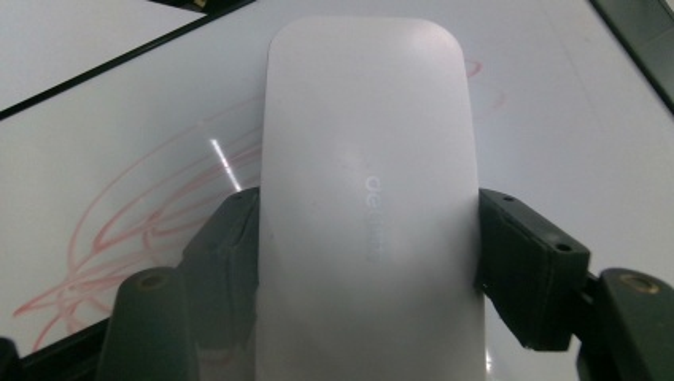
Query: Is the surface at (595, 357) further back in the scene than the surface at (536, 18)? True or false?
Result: false
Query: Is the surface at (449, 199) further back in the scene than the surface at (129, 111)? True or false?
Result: false
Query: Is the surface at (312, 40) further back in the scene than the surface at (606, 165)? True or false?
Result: false
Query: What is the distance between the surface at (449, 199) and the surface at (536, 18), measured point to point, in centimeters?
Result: about 10.4 cm
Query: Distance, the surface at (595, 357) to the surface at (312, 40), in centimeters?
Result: about 10.0 cm
